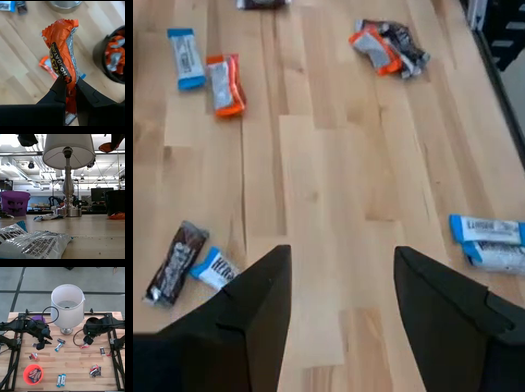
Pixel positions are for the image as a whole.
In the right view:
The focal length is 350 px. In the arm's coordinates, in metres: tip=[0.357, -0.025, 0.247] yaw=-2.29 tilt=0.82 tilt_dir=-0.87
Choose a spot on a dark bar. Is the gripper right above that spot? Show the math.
Dark bar: at (176, 261)
Spot straight below the gripper: (283, 337)
Offset right in the picture ≈ -0.105 m
Offset up in the picture ≈ 0.064 m
Picture right, in the arm's axes = (cos(yaw), sin(yaw)) = (cos(-2.29), sin(-2.29)) = (-0.659, -0.752)
Picture up, in the arm's axes = (-sin(yaw), cos(yaw)) = (0.752, -0.659)
Move = offset right × picture right + offset up × picture up = -0.105 × (-0.659, -0.752) + 0.064 × (0.752, -0.659) = (0.117, 0.037) m
New position = tip + move = (0.357, -0.025) + (0.117, 0.037) = (0.474, 0.012) m
Distance to move = √(0.117² + 0.037²) = 0.123 m
Lined up (within 0.02 m)? 0.123 ≥ 0.02, so no
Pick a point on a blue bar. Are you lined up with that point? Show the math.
Blue bar: at (218, 270)
Spot straight below the gripper: (283, 337)
Offset right in the picture ≈ -0.065 m
Offset up in the picture ≈ 0.057 m
Picture right, in the arm's axes = (cos(yaw), sin(yaw)) = (cos(-2.29), sin(-2.29)) = (-0.659, -0.752)
Picture up, in the arm's axes = (-sin(yaw), cos(yaw)) = (0.752, -0.659)
Move = offset right × picture right + offset up × picture up = -0.065 × (-0.659, -0.752) + 0.057 × (0.752, -0.659) = (0.086, 0.011) m
New position = tip + move = (0.357, -0.025) + (0.086, 0.011) = (0.443, -0.014) m
Distance to move = √(0.086² + 0.011²) = 0.087 m
Lined up (within 0.02 m)? 0.087 ≥ 0.02, so no
